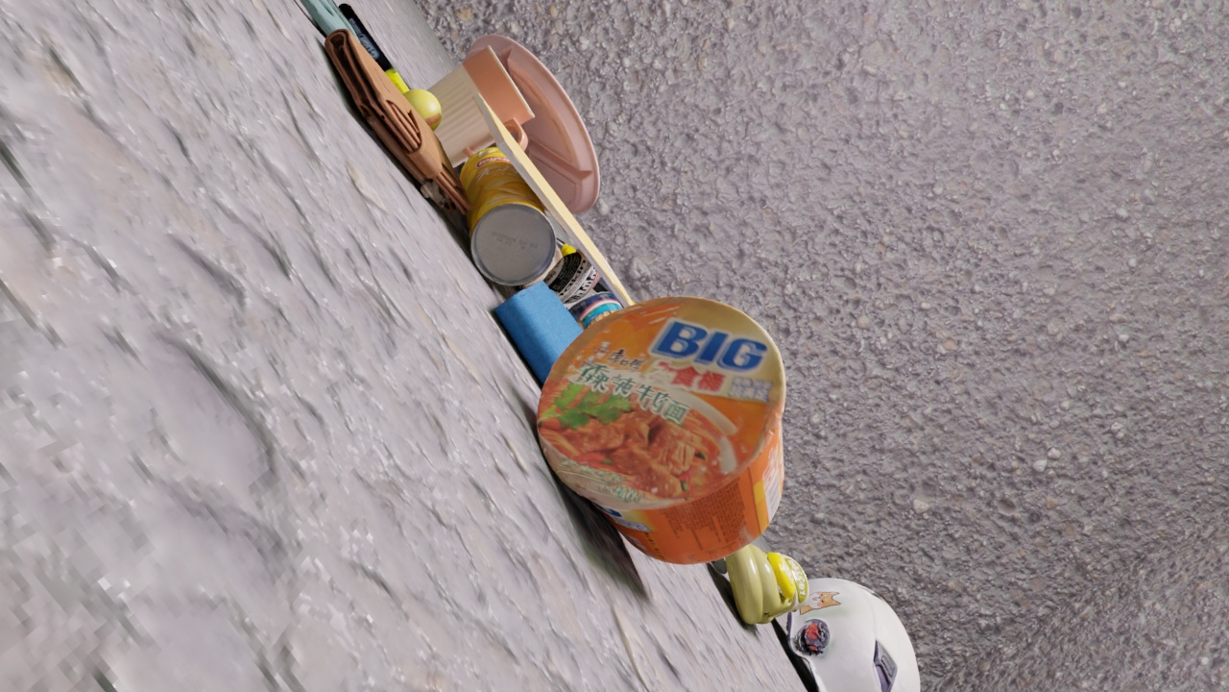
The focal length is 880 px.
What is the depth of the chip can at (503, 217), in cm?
79.0
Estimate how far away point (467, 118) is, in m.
0.863
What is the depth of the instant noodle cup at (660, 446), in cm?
55.7
